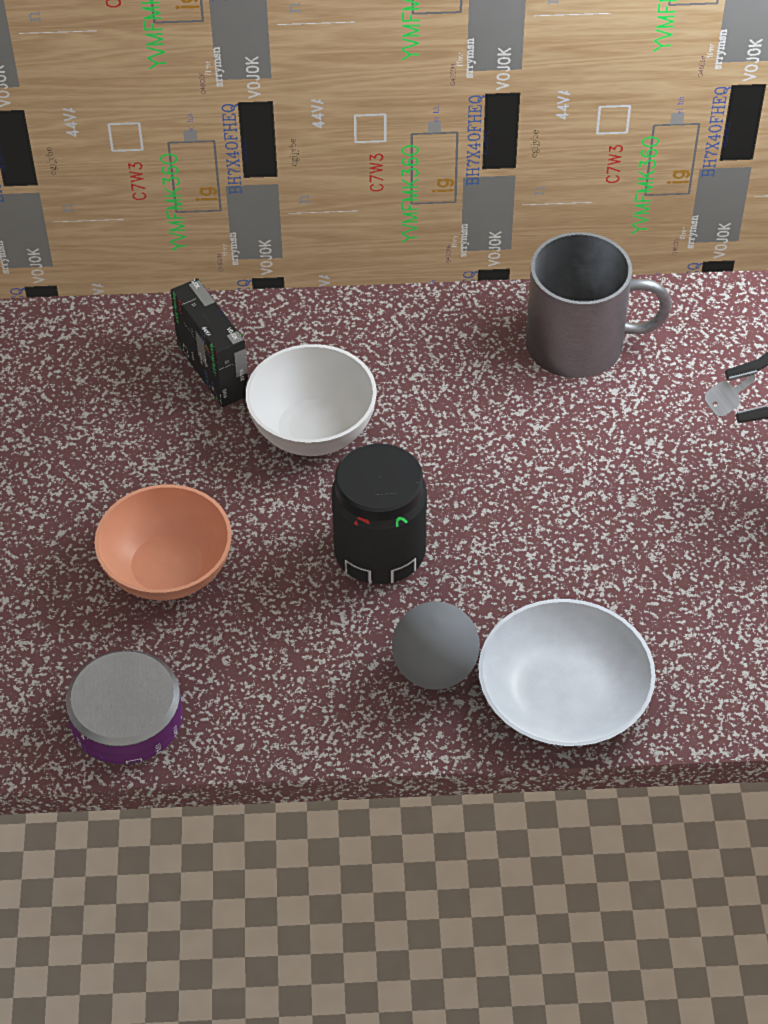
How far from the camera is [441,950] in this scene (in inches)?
94.76

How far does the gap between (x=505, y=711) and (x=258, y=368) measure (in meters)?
0.377

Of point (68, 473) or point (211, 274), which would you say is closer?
point (68, 473)

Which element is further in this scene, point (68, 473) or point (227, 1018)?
point (227, 1018)

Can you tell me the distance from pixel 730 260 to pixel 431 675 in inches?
31.62

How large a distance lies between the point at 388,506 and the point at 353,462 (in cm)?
5.1

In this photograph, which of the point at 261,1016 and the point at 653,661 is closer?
the point at 653,661

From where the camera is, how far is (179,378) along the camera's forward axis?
177.9 cm

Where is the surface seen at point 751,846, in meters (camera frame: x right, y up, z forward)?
(0.445, -0.405, 2.489)

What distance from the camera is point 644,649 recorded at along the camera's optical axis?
5.148 feet

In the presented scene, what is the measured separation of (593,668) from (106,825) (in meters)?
1.086

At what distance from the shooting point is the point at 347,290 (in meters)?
1.843

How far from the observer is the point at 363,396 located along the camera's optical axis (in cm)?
173.2

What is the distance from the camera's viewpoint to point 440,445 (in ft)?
5.677

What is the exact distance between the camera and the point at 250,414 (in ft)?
5.569

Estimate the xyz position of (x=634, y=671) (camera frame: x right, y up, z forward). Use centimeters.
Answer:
(19.1, -12.2, 157.1)

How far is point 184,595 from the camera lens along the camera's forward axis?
1605 mm

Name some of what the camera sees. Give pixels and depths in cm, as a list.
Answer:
- bowl (566, 672): 158.3 cm
- mug (583, 325): 172.5 cm
